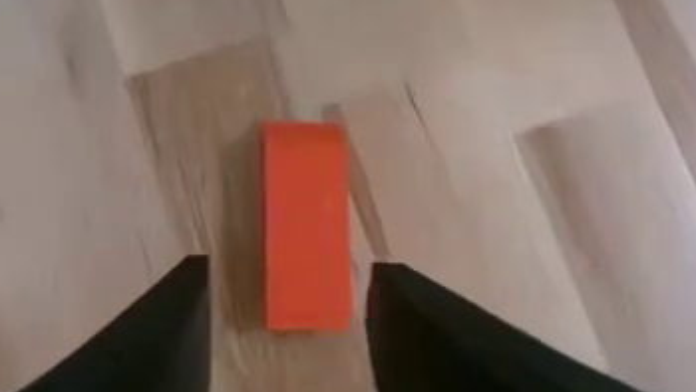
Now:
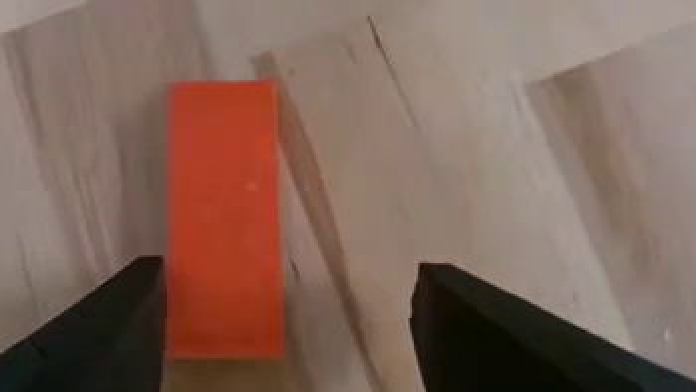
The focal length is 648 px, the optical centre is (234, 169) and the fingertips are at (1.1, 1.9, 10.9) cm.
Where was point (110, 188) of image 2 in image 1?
[214, 200]
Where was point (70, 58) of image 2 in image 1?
[182, 99]
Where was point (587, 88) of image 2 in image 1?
[557, 140]
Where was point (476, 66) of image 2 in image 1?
[481, 120]
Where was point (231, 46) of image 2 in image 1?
[305, 95]
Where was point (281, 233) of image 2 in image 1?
[349, 238]
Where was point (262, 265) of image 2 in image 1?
[335, 261]
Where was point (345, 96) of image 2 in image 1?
[389, 138]
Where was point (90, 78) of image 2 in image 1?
[198, 115]
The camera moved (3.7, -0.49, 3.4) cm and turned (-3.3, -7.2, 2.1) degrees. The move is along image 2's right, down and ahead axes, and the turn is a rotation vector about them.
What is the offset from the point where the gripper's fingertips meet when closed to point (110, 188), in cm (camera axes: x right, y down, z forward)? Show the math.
Same point in image 1: (214, 200)
Lens distortion: small
Corrected for the turn = (214, 200) rotated by (3.3, 7.2, -2.1) degrees = (296, 162)
Shift in x = 296 - 110 = 186 px
Pixels from centre = 296 - 234 = 62 px
Depth = (focal length * move right - pixels from centre * move ahead) / shift = (648 * 3.7 - 62 * 3.4) / 186 = (2397.6 - 210.8) / 186 = 2186.8 / 186 = 11.8 cm
Right of the camera = (x - centre x) * depth / focal length = (110 - 234) * 11.8 / 648 = -2.3 cm
Down from the camera = (y - centre y) * depth / focal length = (188 - 169) * 11.8 / 648 = 0.3 cm
From the fingertips = (right, down, depth) - fingertips = (-2.3, 0.3, 11.8) - (1.1, 1.9, 10.9) = (-3.4, -1.6, 0.9) cm
Would closing now pinch that exact spot? maybe
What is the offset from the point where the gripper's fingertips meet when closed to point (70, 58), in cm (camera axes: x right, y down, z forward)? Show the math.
Same point in image 1: (182, 99)
Lens distortion: small
Corrected for the turn = (182, 99) rotated by (3.3, 7.2, -2.1) degrees = (260, 62)
Shift in x = 260 - 70 = 190 px
Pixels from centre = 260 - 234 = 26 px
Depth = (focal length * move right - pixels from centre * move ahead) / shift = (648 * 3.7 - 26 * 3.4) / 190 = (2397.6 - 88.4) / 190 = 2309.2 / 190 = 12.2 cm
Right of the camera = (x - centre x) * depth / focal length = (70 - 234) * 12.2 / 648 = -3.1 cm
Down from the camera = (y - centre y) * depth / focal length = (58 - 169) * 12.2 / 648 = -2.1 cm
From the fingertips = (right, down, depth) - fingertips = (-3.1, -2.1, 12.2) - (1.1, 1.9, 10.9) = (-4.2, -4.0, 1.3) cm
Would closing now pinch that exact spot? no
